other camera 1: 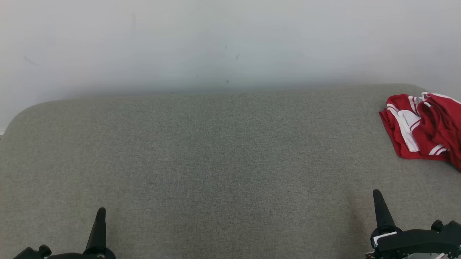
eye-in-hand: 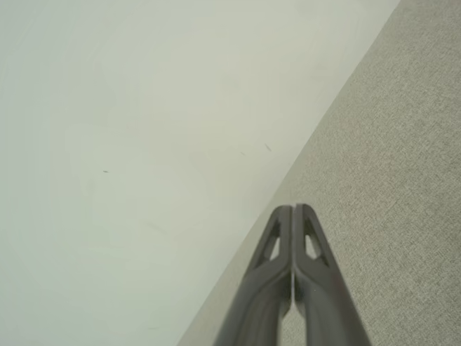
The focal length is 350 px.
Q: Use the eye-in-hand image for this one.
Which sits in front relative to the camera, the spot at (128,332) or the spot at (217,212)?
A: The spot at (217,212).
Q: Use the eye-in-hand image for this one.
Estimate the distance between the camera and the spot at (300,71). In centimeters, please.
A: 57.3 cm.
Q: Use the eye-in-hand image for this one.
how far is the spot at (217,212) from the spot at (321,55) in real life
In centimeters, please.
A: 33.8 cm.
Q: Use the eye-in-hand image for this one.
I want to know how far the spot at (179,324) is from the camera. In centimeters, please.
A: 79.3 cm.
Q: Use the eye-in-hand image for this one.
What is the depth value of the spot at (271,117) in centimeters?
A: 59.8 cm.
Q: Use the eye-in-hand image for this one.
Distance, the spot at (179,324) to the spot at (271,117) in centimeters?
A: 51.5 cm.
